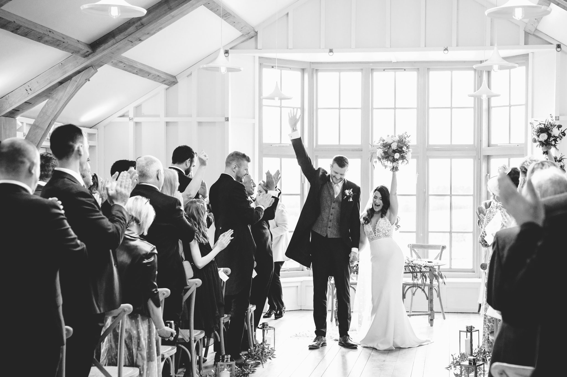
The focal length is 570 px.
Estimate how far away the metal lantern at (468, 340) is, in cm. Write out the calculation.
Opposite edges: (469, 325), (469, 355)
Actual span ≈ 23.6 cm
Apparent span = 355 − 325 = 30 px
Distance = focal length × actual span / apparent span = 570 × 23.6 / 30 = 448.4 cm
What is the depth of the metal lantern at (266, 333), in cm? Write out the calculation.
Opposite edges: (264, 322), (273, 348)
Actual span ≈ 28.6 cm
Apparent span = √((273 − 264)² + (348 − 322)²) = 28 px
Distance = focal length × actual span / apparent span = 570 × 28.6 / 28 = 582.2 cm
